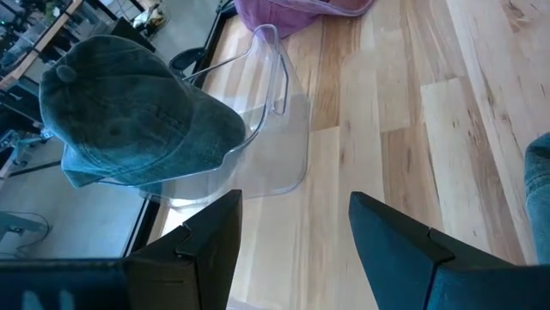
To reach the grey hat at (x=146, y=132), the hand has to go left.
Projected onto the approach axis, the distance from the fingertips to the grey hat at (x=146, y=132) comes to 18.1 centimetres.
